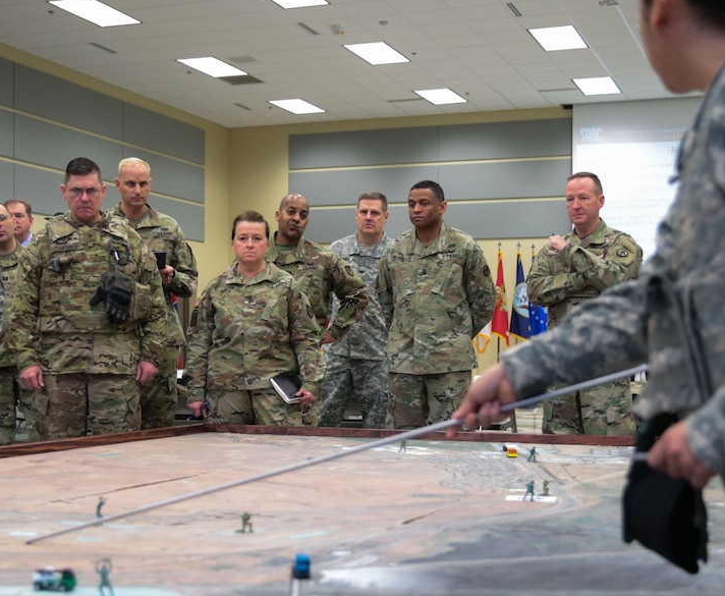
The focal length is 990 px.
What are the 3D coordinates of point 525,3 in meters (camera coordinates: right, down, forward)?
(1.39, -2.50, 8.39)

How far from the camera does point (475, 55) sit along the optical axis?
9967 mm

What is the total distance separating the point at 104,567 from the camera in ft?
4.52

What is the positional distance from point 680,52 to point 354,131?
11830 mm

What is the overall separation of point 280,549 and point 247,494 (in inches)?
23.1

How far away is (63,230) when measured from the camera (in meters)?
4.04

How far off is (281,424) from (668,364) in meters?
2.95

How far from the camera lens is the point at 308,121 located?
1296 centimetres

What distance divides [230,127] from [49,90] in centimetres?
370

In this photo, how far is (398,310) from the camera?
4.99m

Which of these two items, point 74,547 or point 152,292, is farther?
point 152,292

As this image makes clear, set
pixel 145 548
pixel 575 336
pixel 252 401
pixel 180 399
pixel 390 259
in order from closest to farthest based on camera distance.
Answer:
pixel 575 336 → pixel 145 548 → pixel 252 401 → pixel 390 259 → pixel 180 399

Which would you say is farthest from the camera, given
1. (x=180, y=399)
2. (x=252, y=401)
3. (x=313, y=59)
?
(x=313, y=59)

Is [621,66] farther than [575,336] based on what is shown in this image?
Yes

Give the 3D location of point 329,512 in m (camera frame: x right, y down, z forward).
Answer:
(-0.07, 0.43, 1.97)

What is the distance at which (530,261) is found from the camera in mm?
11954

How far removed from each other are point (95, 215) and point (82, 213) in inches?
2.2

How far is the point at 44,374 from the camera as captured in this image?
13.3ft

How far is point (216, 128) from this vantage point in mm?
13188

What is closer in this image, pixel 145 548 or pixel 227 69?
pixel 145 548

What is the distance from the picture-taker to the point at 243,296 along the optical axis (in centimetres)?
417

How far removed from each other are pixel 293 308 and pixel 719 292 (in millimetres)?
3105

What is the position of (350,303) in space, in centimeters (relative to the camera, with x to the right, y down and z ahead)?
(-6, 3, 524)
